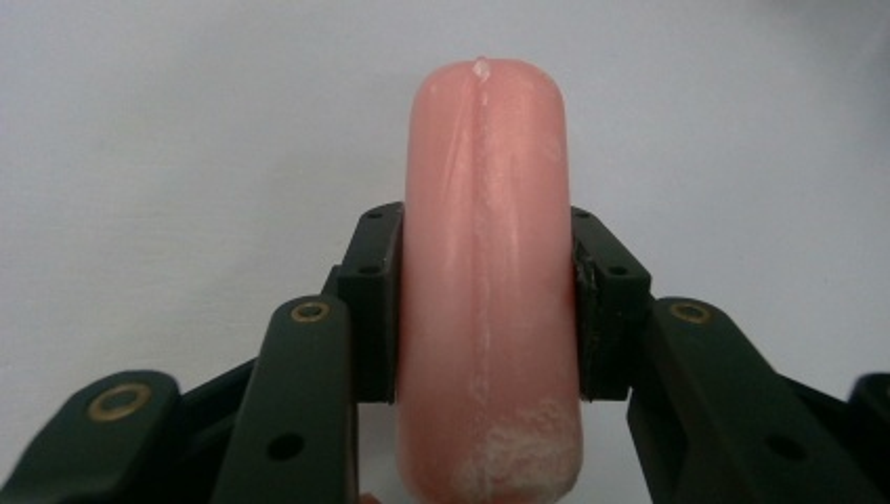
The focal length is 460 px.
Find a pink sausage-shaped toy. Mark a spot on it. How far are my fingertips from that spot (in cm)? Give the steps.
Where the fingertips would meet: at (465, 232), depth ≈ 10.8 cm
Pink sausage-shaped toy: at (490, 425), depth ≈ 7.4 cm
Forward = object depth - fingertip depth = 7.4 - 10.8 = -3.4 cm
Right of the fingertips ≈ 0.3 cm
Down from the fingertips ≈ 3.3 cm
Distance = √(forward² + right² + down²) = √((-3.4)² + 0.3² + 3.3²) = 4.7 cm
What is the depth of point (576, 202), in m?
0.140
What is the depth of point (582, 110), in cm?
14.8
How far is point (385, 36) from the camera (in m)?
0.143
